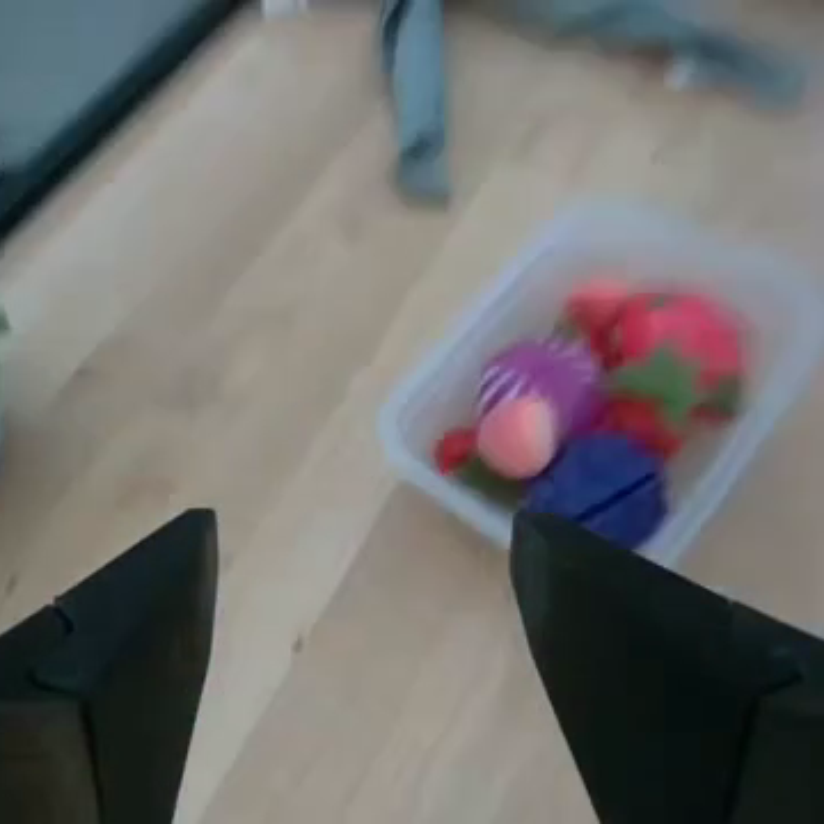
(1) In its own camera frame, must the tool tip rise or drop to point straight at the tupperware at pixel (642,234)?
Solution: up
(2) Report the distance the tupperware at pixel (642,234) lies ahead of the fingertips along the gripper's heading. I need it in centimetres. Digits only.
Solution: 24.9
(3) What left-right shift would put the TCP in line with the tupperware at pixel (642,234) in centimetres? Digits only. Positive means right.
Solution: 14.3
